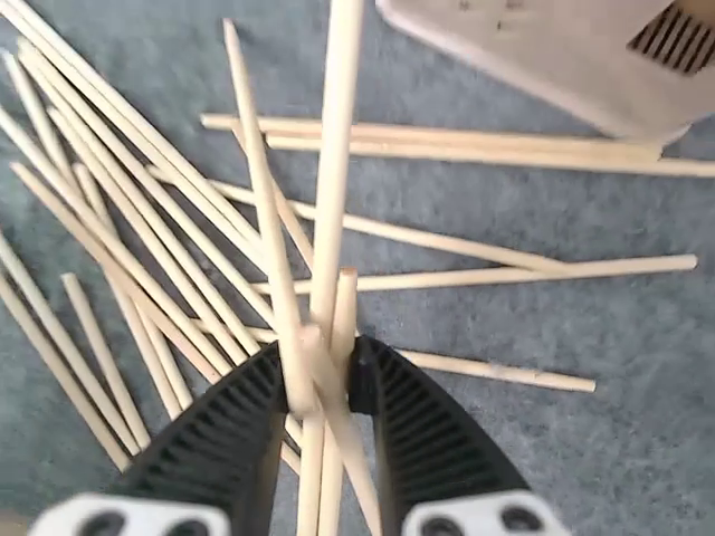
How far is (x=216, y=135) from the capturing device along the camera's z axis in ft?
0.743

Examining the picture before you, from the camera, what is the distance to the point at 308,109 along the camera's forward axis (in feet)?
0.731

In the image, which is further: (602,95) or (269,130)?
(269,130)

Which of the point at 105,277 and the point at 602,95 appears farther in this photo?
the point at 105,277

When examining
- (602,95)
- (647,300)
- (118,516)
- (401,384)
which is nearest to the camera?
(118,516)

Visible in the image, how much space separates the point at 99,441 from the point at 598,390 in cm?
22.5

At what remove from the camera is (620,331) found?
0.217 m

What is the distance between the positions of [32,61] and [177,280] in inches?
4.76

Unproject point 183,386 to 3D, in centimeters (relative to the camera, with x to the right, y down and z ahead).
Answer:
(-8.4, 5.4, 23.1)

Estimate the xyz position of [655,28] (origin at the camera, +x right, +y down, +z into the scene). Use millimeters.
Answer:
(79, -66, 139)

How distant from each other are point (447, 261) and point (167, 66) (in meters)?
0.153

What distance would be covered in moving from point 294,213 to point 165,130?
0.070 metres

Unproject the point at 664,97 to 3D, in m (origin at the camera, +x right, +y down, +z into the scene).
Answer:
(0.103, -0.060, 0.176)

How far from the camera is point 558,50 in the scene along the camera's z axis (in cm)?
17.4

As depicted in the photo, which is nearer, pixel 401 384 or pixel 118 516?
pixel 118 516

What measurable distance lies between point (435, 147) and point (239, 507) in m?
0.171

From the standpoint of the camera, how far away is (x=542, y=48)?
0.177 meters

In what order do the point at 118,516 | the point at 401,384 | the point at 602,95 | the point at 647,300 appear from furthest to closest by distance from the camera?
the point at 647,300, the point at 602,95, the point at 401,384, the point at 118,516

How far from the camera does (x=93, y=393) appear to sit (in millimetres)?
232

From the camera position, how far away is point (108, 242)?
225 mm

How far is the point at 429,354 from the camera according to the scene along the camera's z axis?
221mm

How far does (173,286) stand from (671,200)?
22.1cm

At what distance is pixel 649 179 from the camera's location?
0.213 meters
